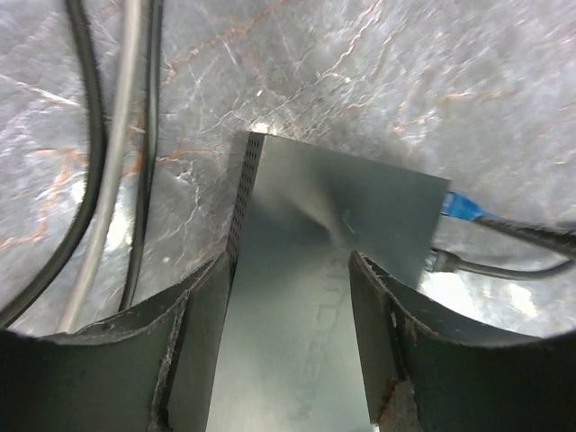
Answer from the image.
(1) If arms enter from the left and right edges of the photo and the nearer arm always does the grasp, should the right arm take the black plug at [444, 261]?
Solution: yes
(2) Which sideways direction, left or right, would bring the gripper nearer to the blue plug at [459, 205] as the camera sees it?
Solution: right
